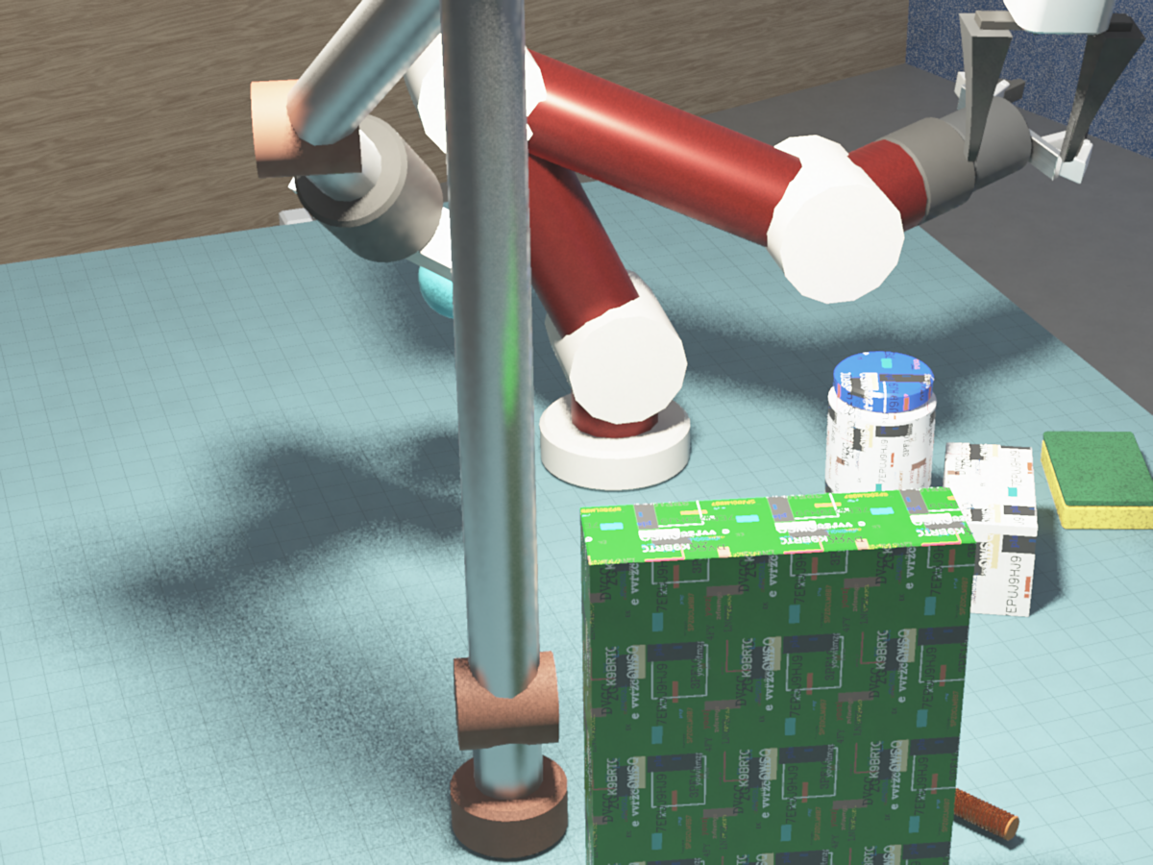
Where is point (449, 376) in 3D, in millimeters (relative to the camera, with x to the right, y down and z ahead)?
(-108, -48, 1856)

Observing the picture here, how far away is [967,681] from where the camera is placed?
1450 mm

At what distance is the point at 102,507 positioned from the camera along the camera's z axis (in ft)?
5.475

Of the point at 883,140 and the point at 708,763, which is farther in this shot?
the point at 883,140

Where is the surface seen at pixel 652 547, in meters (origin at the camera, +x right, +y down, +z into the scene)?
(0.038, 0.058, 1.104)

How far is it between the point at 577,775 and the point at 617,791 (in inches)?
8.25

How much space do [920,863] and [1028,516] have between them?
36.3 centimetres

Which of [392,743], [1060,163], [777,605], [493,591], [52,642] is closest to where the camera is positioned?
[777,605]

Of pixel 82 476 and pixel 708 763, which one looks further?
pixel 82 476

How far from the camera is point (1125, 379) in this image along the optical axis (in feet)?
12.560

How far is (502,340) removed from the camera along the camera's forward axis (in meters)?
1.140

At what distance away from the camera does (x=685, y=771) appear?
1157mm

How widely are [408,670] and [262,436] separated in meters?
0.362

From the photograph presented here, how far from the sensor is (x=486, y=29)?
3.462 feet

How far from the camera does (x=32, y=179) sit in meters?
4.146

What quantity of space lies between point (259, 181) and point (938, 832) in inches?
134.74

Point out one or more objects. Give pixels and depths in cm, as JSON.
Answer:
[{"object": "box", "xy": [996, 521], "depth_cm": 148.8}]

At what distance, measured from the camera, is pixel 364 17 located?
111.4 cm
